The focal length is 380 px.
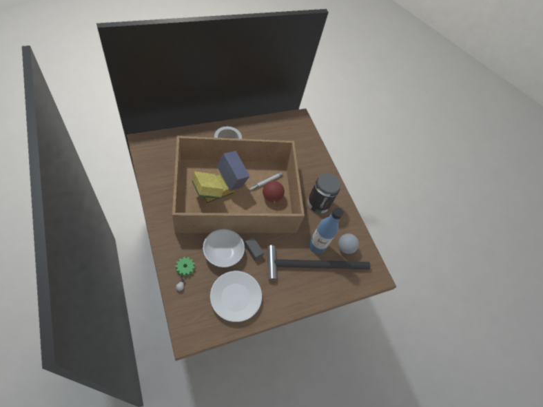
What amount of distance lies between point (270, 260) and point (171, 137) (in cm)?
60.1

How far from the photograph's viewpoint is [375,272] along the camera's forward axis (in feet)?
4.15

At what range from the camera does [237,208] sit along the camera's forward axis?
4.269 feet

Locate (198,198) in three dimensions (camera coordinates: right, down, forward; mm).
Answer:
(-247, -16, 1296)

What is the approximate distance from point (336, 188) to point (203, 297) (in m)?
0.54

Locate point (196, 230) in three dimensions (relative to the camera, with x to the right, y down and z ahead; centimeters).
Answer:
(-24.1, 8.6, 121.7)

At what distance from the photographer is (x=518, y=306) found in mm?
2209

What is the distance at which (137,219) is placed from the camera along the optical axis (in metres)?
2.10

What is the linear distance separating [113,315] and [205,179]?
632 mm

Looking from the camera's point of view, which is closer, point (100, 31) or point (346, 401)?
point (100, 31)

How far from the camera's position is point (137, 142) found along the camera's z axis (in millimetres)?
1378

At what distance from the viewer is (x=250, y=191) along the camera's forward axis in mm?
1344

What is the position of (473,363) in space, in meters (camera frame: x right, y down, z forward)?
(1.057, 0.835, 1.994)

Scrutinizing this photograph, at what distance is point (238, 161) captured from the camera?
1259 mm

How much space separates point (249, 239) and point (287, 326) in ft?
2.94

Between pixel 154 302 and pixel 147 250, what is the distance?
0.942 ft

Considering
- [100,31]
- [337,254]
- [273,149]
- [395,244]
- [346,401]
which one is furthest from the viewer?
[395,244]

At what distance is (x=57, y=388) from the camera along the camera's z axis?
164.5 cm

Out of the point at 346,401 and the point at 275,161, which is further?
the point at 346,401

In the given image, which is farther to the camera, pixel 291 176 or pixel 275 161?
pixel 275 161

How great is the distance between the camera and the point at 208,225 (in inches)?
47.07

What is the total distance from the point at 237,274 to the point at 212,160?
449mm

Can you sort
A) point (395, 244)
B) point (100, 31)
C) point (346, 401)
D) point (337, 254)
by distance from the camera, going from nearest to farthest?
point (100, 31) < point (337, 254) < point (346, 401) < point (395, 244)
